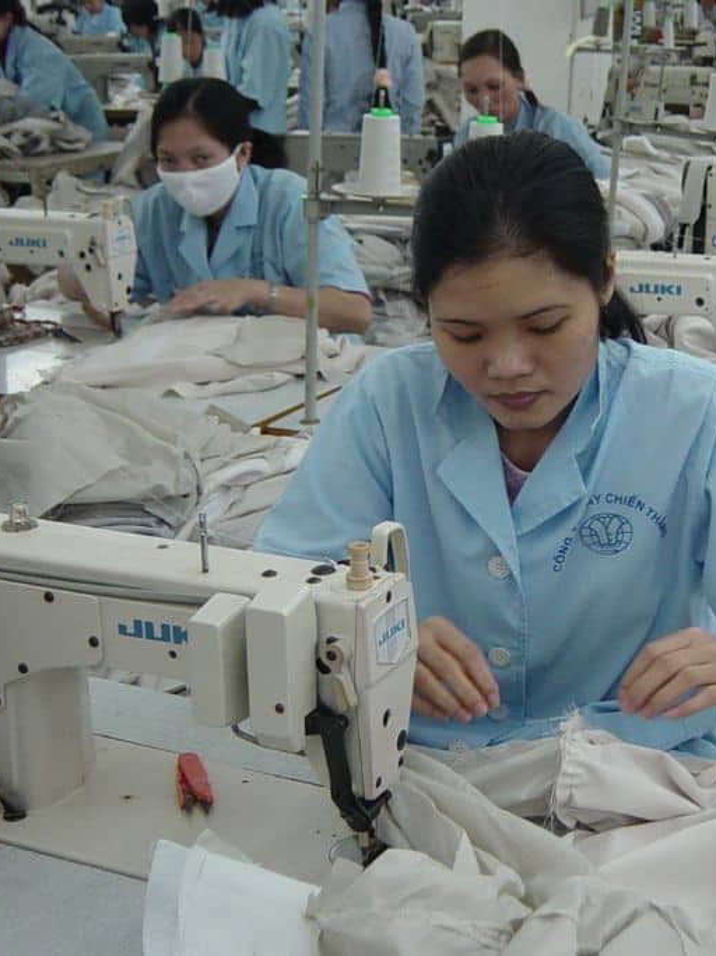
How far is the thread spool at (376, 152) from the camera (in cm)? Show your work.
Edge pixels: (378, 108), (377, 197)
Physical span ≈ 15.4 cm
Span in pixels = √((378 − 377)² + (197 − 108)²) = 89 px
Focal length ≈ 1400 px
Depth = focal length × physical span ÷ span in pixels = 1400 × 15.4 ÷ 89 = 242.2 cm
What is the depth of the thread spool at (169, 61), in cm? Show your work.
Edge pixels: (166, 31), (171, 82)
Physical span ≈ 21.1 cm
Span in pixels = √((171 − 166)² + (82 − 31)²) = 51 px
Depth = focal length × physical span ÷ span in pixels = 1400 × 21.1 ÷ 51 = 579.2 cm
